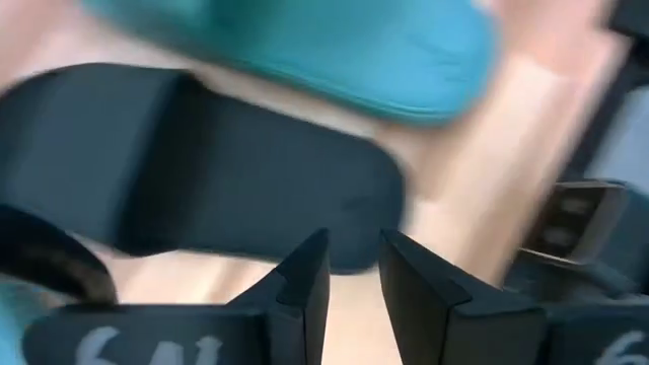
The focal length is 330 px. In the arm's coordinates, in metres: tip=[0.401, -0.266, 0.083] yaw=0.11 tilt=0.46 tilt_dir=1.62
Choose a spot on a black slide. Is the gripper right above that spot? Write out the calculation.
Black slide: at (160, 167)
Spot straight below the gripper: (344, 236)
Gap right in the image ≈ -0.086 m
Gap up in the image ≈ 0.032 m
Image right, in the arm's axes = (cos(yaw), sin(yaw)) = (cos(0.11), sin(0.11)) = (0.994, 0.110)
Image up, in the arm's axes = (-sin(yaw), cos(yaw)) = (-0.110, 0.994)
Move = gap right × image right + gap up × image up = -0.086 × (0.994, 0.110) + 0.032 × (-0.110, 0.994) = (-0.089, 0.022) m
Goal = tip + move = (0.401, -0.266) + (-0.089, 0.022) = (0.312, -0.244) m
Distance to move = √((-0.089)² + 0.022²) = 0.092 m
Lined up (within 0.02 m)? 0.092 ≥ 0.02, so no
